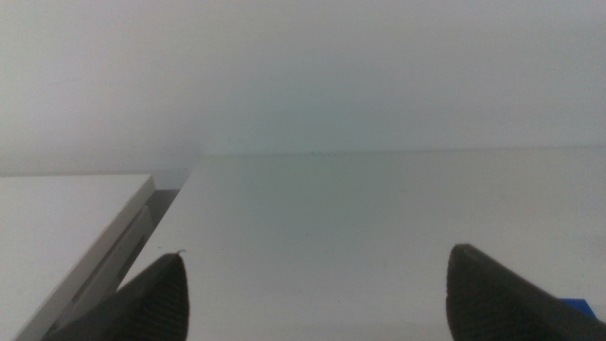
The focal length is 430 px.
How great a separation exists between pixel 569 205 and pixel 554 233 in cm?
6.9

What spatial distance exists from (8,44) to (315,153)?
455 mm

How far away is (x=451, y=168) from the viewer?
58.6 centimetres

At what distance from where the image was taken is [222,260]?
1.406 feet

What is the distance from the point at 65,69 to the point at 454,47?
1.754ft

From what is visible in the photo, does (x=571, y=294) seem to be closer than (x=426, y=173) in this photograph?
Yes

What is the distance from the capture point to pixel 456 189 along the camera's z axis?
0.53m

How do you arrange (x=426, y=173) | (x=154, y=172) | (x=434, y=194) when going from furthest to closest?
(x=154, y=172) → (x=426, y=173) → (x=434, y=194)

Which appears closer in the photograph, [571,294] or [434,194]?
[571,294]

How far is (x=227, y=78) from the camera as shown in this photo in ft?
1.97

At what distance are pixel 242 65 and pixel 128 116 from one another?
192mm

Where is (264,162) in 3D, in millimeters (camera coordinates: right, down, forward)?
(-56, -13, 635)

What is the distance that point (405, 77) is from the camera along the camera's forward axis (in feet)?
1.93

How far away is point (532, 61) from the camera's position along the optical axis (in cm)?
57.0

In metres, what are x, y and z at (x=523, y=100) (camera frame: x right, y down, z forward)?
(0.305, -0.097, 0.596)

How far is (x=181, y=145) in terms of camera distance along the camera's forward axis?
0.66 meters

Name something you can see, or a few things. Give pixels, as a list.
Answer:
- blue cube [578, 305]

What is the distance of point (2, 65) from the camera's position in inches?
23.81
